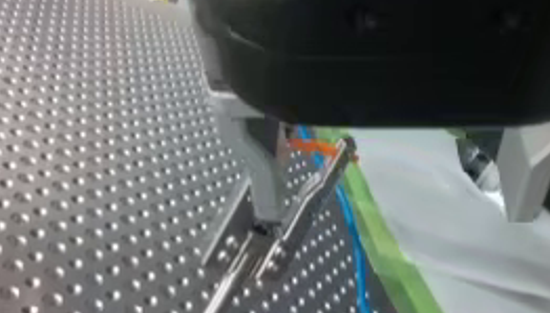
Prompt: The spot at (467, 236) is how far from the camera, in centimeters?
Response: 65.4 cm.

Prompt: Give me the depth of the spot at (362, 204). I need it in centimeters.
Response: 58.1 cm.

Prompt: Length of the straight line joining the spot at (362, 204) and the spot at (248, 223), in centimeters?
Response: 37.0 cm.

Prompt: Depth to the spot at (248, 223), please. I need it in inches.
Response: 8.8 in.

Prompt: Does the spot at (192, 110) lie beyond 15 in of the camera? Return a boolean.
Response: True

